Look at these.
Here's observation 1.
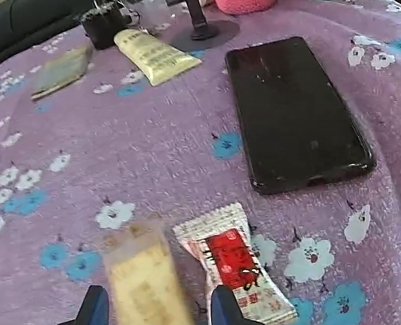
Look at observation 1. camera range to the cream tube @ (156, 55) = 32.7 centimeters
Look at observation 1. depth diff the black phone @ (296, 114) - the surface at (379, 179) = 4.6 centimeters
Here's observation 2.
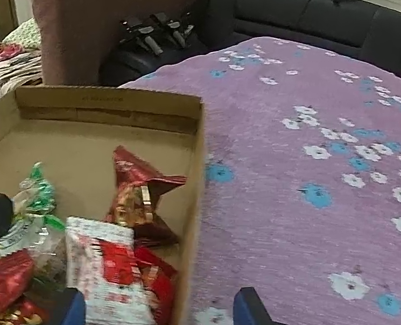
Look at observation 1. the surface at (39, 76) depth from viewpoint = 45.1 centimeters
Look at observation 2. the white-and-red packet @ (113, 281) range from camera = 13.6 centimeters
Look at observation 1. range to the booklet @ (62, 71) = 41.7 centimeters
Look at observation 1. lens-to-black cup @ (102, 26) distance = 42.3 centimeters
